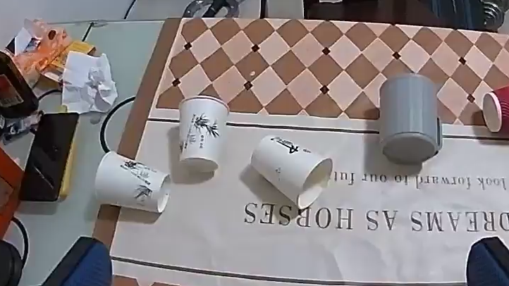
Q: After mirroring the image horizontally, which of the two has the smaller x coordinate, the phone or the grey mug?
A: The grey mug
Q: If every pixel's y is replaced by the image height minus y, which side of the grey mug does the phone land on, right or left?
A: Left
